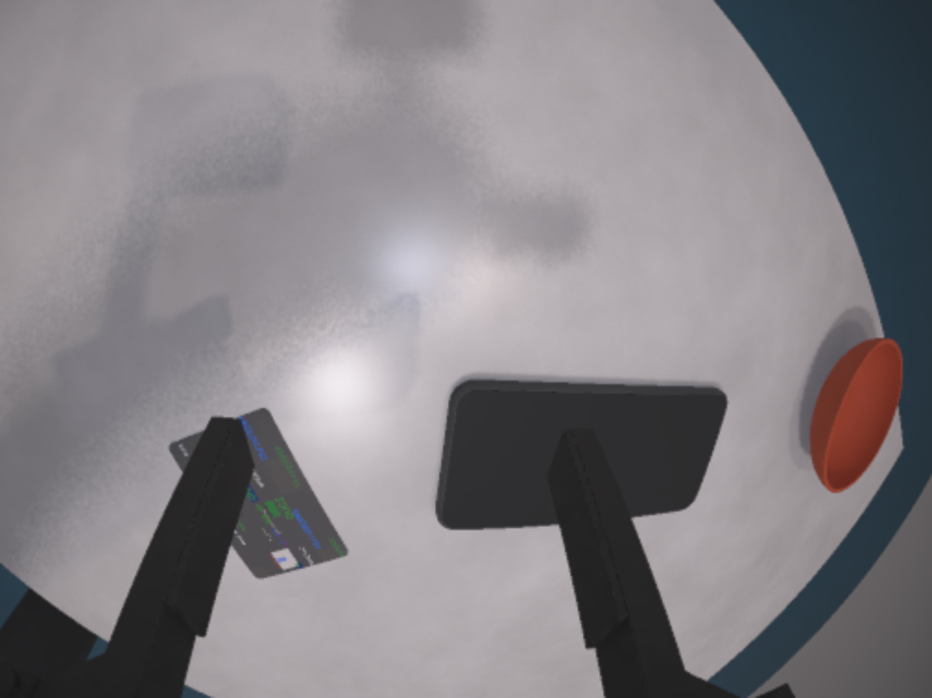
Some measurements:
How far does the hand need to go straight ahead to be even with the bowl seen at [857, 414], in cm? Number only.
9.2
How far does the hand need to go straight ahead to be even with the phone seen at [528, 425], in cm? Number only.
7.3
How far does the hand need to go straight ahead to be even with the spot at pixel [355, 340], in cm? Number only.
8.5
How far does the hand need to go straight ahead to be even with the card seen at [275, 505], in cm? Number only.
5.7
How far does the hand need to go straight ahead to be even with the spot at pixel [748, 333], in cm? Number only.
10.5
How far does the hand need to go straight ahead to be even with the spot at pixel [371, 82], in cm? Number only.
11.7
